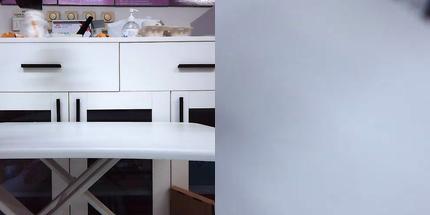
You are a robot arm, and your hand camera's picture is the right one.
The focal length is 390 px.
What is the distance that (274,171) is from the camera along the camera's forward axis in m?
0.52

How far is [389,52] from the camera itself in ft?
2.02

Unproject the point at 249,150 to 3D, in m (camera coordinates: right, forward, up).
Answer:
(-0.097, 0.540, -0.058)

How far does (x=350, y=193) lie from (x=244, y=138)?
0.16 m

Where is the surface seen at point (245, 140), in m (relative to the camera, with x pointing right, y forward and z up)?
(-0.104, 0.547, -0.045)

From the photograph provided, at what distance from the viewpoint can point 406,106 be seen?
1.861 ft

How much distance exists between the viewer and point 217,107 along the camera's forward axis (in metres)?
0.57

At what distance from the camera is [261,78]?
0.60 metres

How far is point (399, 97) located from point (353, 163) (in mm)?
126

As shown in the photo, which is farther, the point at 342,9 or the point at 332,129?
the point at 342,9

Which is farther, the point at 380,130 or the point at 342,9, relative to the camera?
the point at 342,9

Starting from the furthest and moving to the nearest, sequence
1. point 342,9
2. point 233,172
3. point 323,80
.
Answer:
point 342,9
point 323,80
point 233,172

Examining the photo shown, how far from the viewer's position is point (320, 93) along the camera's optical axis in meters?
0.58

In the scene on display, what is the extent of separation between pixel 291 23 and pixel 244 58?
9.6cm

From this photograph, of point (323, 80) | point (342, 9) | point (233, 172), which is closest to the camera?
point (233, 172)

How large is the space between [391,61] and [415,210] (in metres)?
0.23

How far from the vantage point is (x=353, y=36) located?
631 mm

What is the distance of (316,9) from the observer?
659mm

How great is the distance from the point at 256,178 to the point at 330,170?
3.76 inches

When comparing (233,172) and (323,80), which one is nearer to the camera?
(233,172)

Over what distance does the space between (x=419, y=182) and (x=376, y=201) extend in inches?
2.50

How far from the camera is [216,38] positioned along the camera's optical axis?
0.63 m

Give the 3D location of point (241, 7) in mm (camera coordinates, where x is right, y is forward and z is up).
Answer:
(-127, 663, 159)
